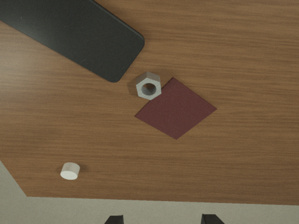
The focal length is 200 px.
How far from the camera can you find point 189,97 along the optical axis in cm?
29.3

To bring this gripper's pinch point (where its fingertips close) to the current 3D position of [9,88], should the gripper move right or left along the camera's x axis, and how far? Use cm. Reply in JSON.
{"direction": "left", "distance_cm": 21.1}

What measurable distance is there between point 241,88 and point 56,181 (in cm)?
43.8

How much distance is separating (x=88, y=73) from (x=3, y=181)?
1859mm

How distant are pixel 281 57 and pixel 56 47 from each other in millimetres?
282

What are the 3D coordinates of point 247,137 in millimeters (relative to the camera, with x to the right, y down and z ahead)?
(177, 46, 356)

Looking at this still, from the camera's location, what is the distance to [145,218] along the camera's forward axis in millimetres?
2121

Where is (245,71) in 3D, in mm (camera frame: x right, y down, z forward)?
(130, -55, 267)

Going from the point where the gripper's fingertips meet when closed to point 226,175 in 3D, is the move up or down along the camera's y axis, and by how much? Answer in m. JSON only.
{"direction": "down", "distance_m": 0.076}

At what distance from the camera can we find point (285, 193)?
493mm

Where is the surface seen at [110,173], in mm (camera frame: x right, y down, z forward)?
(-87, 137, 436)

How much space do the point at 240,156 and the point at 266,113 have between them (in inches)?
4.55

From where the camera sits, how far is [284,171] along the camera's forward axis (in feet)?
1.407

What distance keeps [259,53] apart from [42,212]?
2438 mm

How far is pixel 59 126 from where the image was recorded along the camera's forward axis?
338mm

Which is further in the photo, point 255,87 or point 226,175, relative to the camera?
point 226,175

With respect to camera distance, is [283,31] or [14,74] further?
[14,74]

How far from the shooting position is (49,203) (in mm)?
1892

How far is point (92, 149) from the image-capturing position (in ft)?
1.248

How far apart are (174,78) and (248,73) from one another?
0.329 ft

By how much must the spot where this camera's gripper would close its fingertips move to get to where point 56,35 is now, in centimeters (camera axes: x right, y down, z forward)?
(-11.5, -15.6, 10.5)

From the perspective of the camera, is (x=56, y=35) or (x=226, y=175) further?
(x=226, y=175)

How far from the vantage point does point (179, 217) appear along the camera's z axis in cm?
211.1

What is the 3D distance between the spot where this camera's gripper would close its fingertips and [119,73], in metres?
0.188

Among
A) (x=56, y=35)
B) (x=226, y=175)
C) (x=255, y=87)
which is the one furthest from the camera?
(x=226, y=175)

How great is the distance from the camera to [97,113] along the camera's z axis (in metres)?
0.317

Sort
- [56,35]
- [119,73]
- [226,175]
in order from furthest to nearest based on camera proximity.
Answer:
[226,175] → [119,73] → [56,35]
